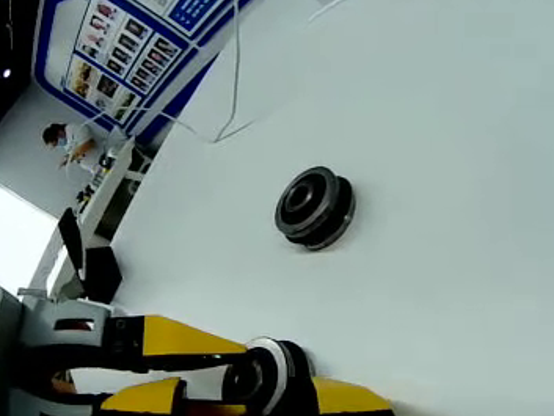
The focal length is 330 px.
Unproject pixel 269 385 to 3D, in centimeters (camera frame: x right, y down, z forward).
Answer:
(-0.2, 6.9, 11.7)

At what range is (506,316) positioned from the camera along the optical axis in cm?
8.4

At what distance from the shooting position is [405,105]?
0.179 m

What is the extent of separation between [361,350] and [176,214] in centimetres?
31.2

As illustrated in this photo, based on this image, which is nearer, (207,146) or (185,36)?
(207,146)

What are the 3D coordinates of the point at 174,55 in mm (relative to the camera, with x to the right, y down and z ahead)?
(-886, -1387, 2672)

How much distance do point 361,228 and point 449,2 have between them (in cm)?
19.8

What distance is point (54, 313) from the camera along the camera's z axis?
0.459ft

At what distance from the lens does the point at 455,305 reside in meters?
0.101

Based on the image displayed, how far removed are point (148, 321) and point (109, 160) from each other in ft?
6.770

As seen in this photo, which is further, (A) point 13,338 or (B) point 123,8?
(B) point 123,8

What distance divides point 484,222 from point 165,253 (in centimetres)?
31.0

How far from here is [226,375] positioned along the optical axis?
0.135 meters

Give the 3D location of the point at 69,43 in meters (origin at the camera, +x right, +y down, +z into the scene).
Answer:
(-2.089, -1.767, 2.651)

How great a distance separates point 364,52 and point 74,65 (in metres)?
3.808

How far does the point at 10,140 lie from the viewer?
10.092 feet

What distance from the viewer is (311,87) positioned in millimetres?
292

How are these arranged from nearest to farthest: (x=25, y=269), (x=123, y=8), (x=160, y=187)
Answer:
(x=160, y=187)
(x=123, y=8)
(x=25, y=269)

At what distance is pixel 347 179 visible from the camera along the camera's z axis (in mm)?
174

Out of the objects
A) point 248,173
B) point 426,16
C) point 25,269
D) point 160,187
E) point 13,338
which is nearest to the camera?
point 13,338

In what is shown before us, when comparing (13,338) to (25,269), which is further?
(25,269)

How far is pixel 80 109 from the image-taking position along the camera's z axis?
3.637 metres

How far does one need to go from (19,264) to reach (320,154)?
4058mm
